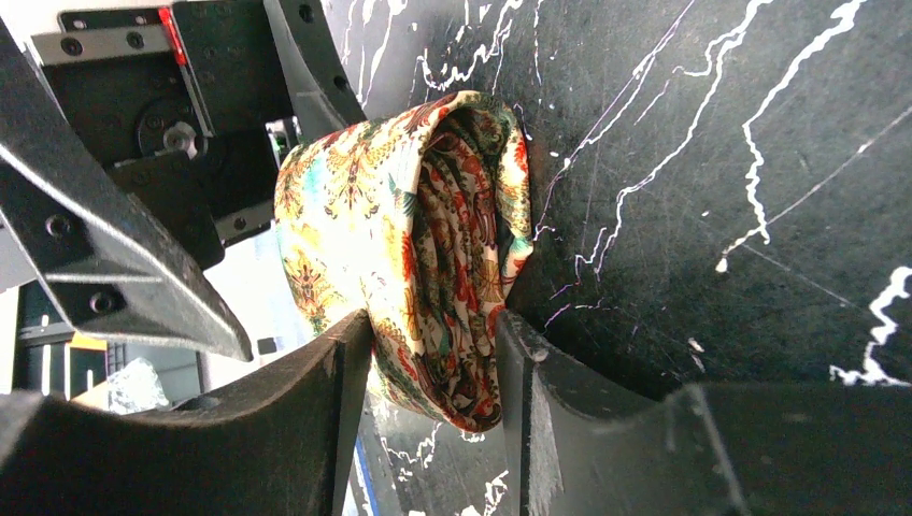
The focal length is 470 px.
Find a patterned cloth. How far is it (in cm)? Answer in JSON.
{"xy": [403, 192], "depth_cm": 10.9}
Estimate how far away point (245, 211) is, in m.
0.217
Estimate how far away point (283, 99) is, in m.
0.210
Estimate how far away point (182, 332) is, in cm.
14.9
